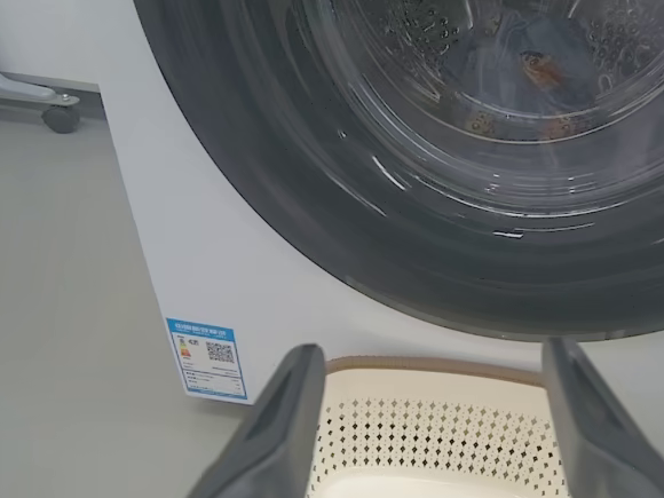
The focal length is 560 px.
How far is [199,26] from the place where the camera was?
36.0 centimetres

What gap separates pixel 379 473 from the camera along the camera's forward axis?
0.517 meters

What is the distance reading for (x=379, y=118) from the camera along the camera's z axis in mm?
400

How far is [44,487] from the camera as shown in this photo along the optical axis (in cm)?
48.4

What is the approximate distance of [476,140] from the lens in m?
0.400

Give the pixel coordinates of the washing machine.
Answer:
(194,242)

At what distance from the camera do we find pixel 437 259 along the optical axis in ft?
1.317

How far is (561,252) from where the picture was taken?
1.249 feet
